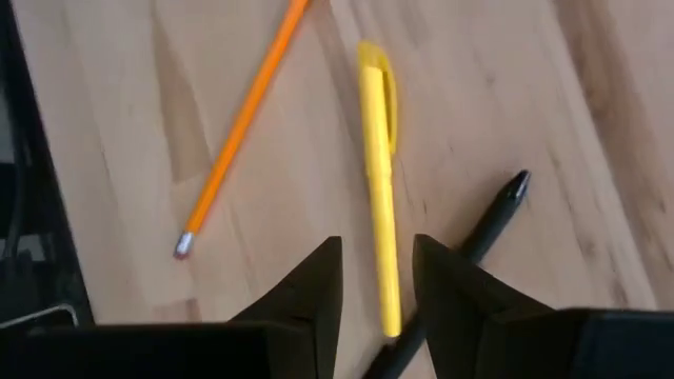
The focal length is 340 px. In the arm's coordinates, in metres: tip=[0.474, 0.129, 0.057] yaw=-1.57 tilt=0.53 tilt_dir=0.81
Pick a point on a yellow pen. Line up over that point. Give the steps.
Yellow pen: at (379, 231)
Going straight down, the gripper lands at: (411, 230)
Gap right in the image ≈ -0.013 m
Gap up in the image ≈ 0.000 m
Image right, in the arm's axes = (cos(yaw), sin(yaw)) = (cos(-1.57), sin(-1.57)) = (0.001, -1.000)
Image up, in the arm's axes = (-sin(yaw), cos(yaw)) = (1.000, 0.001)
Move = gap right × image right + gap up × image up = -0.013 × (0.001, -1.000) + 0.000 × (1.000, 0.001) = (0.000, 0.013) m
New position = tip + move = (0.474, 0.129) + (0.000, 0.013) = (0.474, 0.142) m
Length of the move = √(0.000² + 0.013²) = 0.013 m
Already lined up (within 0.02 m)? 0.013 < 0.02, so yes
